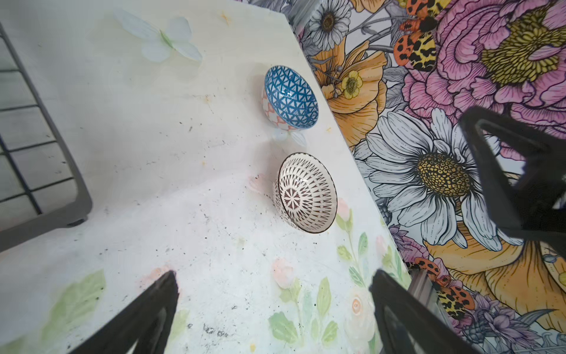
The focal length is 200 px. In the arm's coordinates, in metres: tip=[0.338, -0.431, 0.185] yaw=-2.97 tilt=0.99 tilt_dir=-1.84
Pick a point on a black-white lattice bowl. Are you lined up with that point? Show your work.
Black-white lattice bowl: pixel (306, 193)
Going straight down, the gripper lands at: (195, 269)
Offset right in the picture ~ 0.167 m
Offset up in the picture ~ 0.108 m
Picture right, in the arm's axes = (cos(yaw), sin(yaw)) = (cos(-2.97), sin(-2.97)) = (-0.985, -0.171)
Picture up, in the arm's axes = (-sin(yaw), cos(yaw)) = (0.171, -0.985)
Move = offset right * picture right + offset up * picture up = 0.167 * (-0.985, -0.171) + 0.108 * (0.171, -0.985) = (-0.146, -0.135) m
New position = tip + move = (0.338, -0.431) + (-0.146, -0.135) = (0.192, -0.566) m
Length of the move = sqrt((-0.146)**2 + (-0.135)**2) = 0.199 m
Lined up (within 0.02 m)? 0.199 >= 0.02, so no
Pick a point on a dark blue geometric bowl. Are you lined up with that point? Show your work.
Dark blue geometric bowl: pixel (291, 97)
Going straight down, the gripper lands at: (195, 269)
Offset right in the picture ~ 0.141 m
Offset up in the picture ~ 0.291 m
Picture right, in the arm's axes = (cos(yaw), sin(yaw)) = (cos(-2.97), sin(-2.97)) = (-0.985, -0.171)
Picture up, in the arm's axes = (-sin(yaw), cos(yaw)) = (0.171, -0.985)
Move = offset right * picture right + offset up * picture up = 0.141 * (-0.985, -0.171) + 0.291 * (0.171, -0.985) = (-0.089, -0.311) m
New position = tip + move = (0.338, -0.431) + (-0.089, -0.311) = (0.249, -0.742) m
Length of the move = sqrt((-0.089)**2 + (-0.311)**2) = 0.323 m
Lined up (within 0.02 m)? 0.323 >= 0.02, so no
